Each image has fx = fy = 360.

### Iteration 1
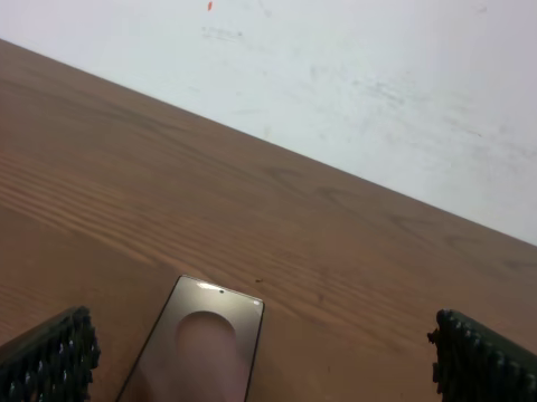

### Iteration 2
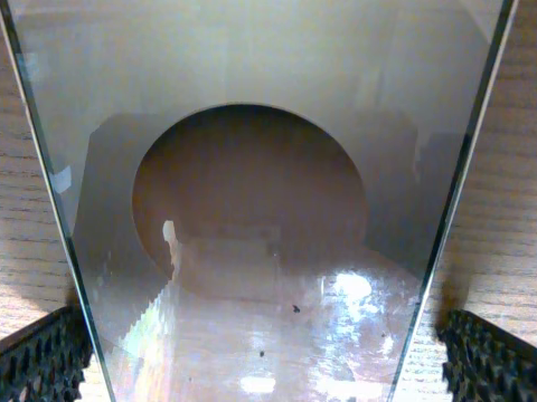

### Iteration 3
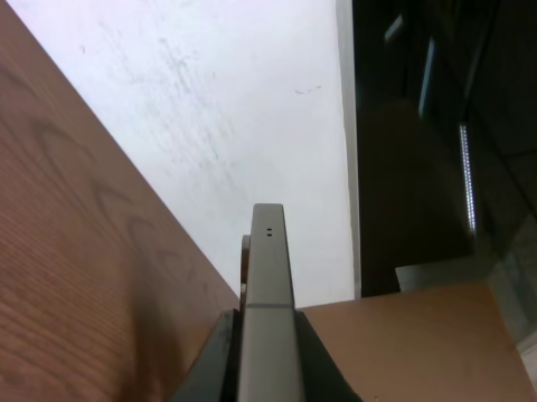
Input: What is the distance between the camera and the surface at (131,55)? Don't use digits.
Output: forty-six centimetres
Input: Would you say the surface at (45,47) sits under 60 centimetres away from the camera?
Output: yes
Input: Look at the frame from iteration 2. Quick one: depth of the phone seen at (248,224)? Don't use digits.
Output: eight centimetres
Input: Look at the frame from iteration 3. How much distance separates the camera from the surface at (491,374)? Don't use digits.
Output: ninety-seven centimetres
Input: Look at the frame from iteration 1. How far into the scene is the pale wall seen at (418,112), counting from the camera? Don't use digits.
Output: fifty-six centimetres
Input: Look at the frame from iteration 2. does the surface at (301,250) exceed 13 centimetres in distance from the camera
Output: no
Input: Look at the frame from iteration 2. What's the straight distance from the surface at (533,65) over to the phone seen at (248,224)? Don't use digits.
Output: six centimetres
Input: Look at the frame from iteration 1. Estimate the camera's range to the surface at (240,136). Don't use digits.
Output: sixty centimetres
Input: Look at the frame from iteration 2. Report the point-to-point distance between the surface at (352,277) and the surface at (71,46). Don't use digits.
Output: seven centimetres
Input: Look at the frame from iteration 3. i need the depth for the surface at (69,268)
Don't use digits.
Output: forty-two centimetres
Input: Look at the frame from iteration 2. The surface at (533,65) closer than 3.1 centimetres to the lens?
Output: no
